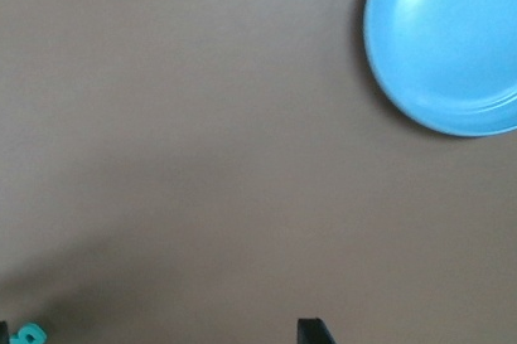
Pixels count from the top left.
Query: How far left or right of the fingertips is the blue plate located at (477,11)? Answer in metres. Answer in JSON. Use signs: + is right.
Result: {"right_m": 0.265}
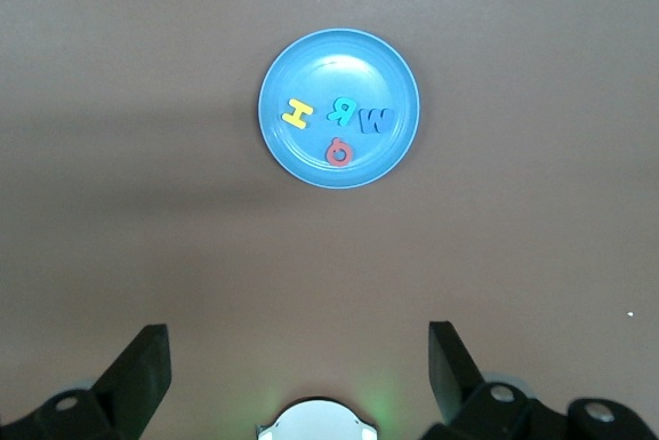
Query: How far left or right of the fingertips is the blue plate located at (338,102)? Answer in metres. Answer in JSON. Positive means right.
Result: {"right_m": 0.026}
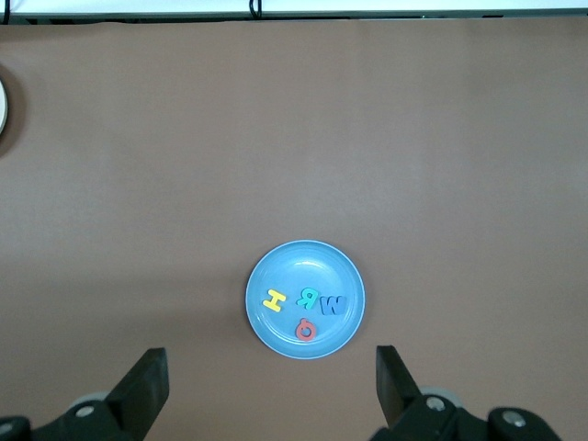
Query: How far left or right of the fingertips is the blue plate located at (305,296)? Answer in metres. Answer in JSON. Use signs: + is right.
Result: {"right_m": 0.031}
